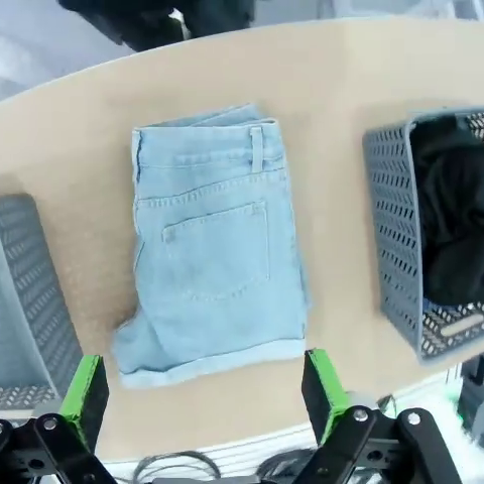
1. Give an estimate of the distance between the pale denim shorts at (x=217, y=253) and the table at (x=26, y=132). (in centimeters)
29.3 centimeters
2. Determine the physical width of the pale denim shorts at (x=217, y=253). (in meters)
0.196 meters
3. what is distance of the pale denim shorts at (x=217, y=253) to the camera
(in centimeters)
44.4 centimeters
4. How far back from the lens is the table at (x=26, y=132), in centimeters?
42.7 centimeters
